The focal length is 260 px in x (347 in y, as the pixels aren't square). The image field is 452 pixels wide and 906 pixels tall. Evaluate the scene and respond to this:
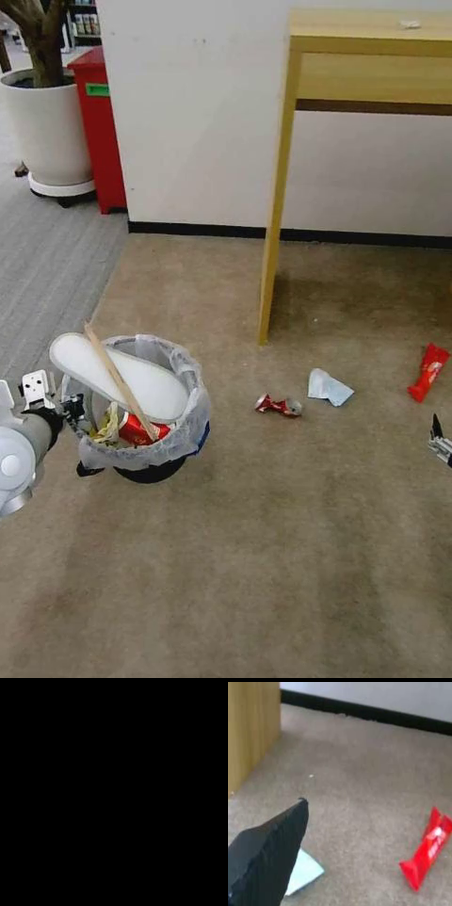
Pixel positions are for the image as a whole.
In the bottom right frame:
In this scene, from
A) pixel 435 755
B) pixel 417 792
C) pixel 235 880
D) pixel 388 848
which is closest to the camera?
pixel 235 880

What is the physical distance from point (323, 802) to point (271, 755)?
263mm

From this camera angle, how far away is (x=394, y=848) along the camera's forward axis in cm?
59.4

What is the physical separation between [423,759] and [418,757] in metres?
0.019

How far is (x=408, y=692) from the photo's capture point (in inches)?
46.39

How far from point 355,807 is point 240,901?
621 mm

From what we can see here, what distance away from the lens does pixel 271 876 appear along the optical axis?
9.5 centimetres

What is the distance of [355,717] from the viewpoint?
123.7 centimetres

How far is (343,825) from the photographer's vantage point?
633mm

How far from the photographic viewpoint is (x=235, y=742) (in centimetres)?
69.4

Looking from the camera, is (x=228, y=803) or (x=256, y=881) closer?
(x=256, y=881)

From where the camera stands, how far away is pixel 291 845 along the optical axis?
4.40 inches

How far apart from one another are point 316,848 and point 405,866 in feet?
0.627

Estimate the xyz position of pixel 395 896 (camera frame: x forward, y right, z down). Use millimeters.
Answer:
(497, 110, 153)

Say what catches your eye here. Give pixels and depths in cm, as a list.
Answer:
- paper wad (305, 871): 51.3 cm
- red snack wrapper (426, 848): 54.1 cm

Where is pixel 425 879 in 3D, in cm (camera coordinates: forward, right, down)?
(52.9, 18.4, 13.9)

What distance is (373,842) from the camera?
1.980 feet

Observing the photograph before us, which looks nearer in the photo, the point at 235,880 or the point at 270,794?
the point at 235,880
